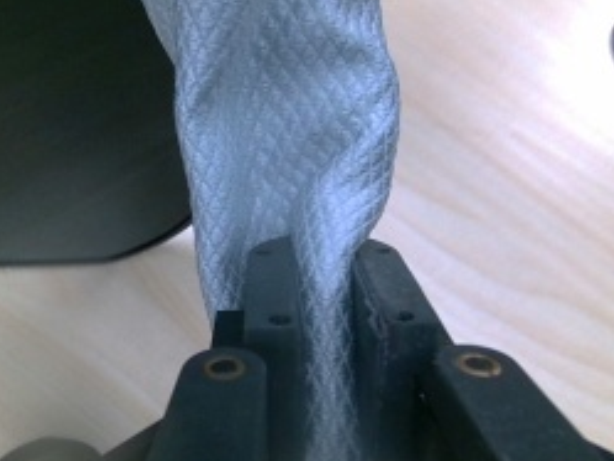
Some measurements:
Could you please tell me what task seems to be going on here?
The gripper seems to be picking up or moving a piece of cloth.

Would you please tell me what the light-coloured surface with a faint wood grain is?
It appears to be a wooden or wood-effect surface, such as a tabletop or floor.

how far is the spot at (368, 274) from the grey cloth @ (279, 141) in real life
I need it in inches.
1.2 inches

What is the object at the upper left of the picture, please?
It is a smooth, dark object with a rounded corner, though I can't tell exactly what it is.

